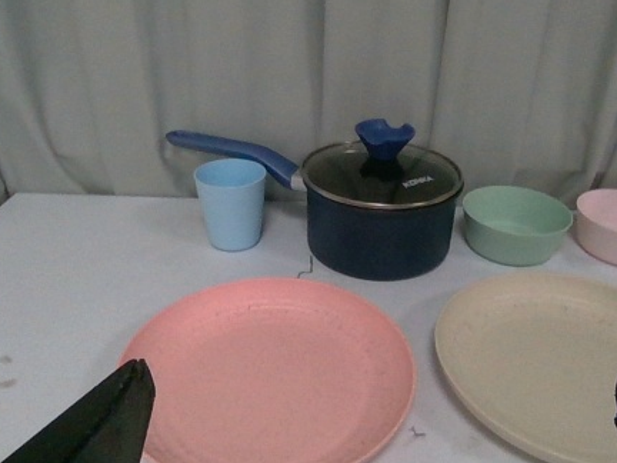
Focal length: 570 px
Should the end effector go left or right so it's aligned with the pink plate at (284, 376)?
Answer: Left.
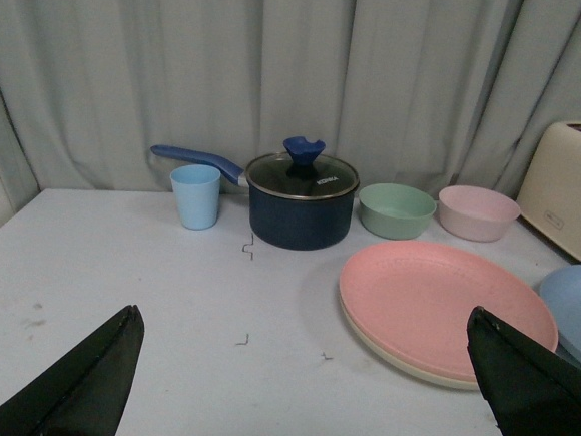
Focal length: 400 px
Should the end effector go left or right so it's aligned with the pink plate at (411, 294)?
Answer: Right.
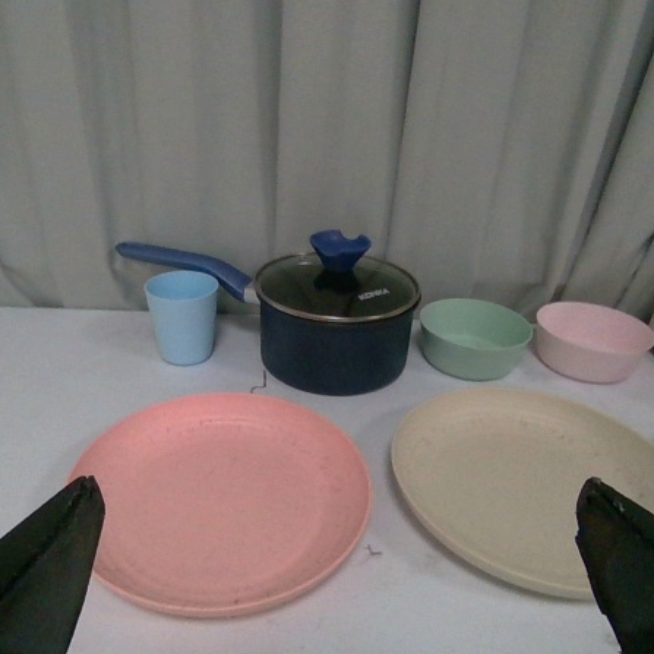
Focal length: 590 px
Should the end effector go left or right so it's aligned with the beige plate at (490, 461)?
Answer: Right.
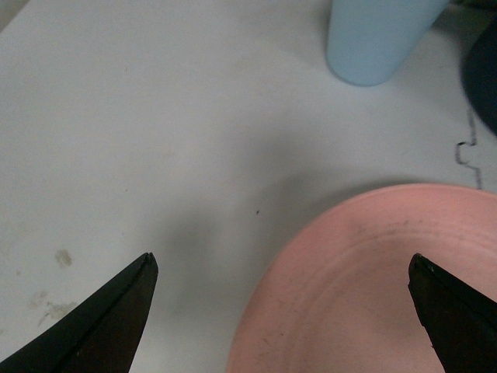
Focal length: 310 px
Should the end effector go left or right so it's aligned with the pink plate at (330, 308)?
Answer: Right.
